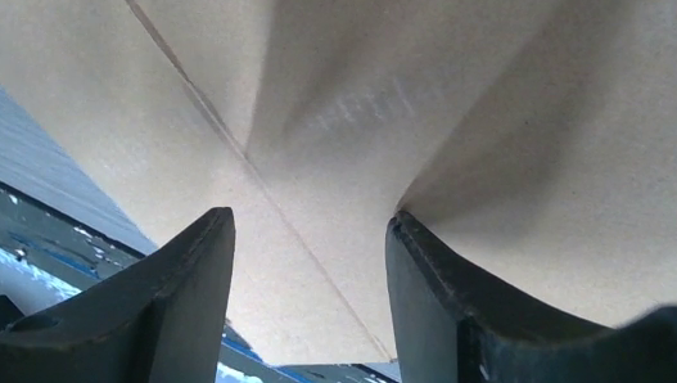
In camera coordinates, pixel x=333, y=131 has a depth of 5 inches.
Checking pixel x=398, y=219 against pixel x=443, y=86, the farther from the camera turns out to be pixel x=398, y=219.
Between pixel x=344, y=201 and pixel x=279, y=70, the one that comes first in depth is pixel x=279, y=70.
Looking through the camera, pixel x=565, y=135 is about 5 inches away.
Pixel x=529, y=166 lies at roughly 5 inches from the camera.
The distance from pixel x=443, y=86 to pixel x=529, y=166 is 1 inch.
